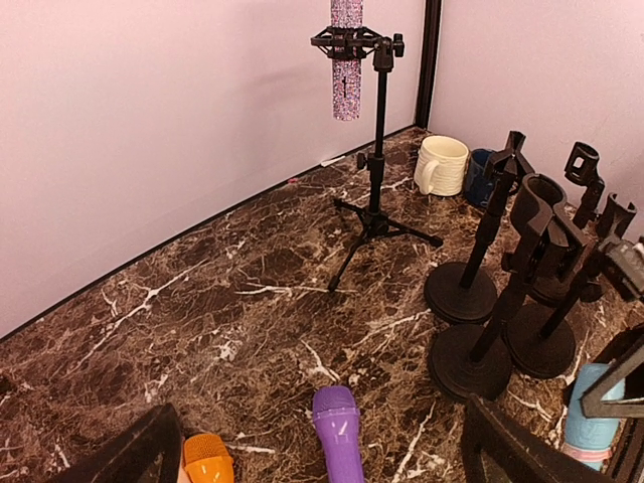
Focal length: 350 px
Packing a shelf left to right in the order shown in the photo, does the teal toy microphone at 580,442 go in after or before the purple toy microphone at 336,415?
Answer:
after
If the image were mirrored left-to-right, which side would the teal toy microphone at 580,442 be on relative to the purple toy microphone at 336,415, left or right?
Answer:
left
If the camera faces along -z, as in OpenGL, which would have the smaller z coordinate, the purple toy microphone at 336,415 or the teal toy microphone at 580,442?
Answer:
the purple toy microphone
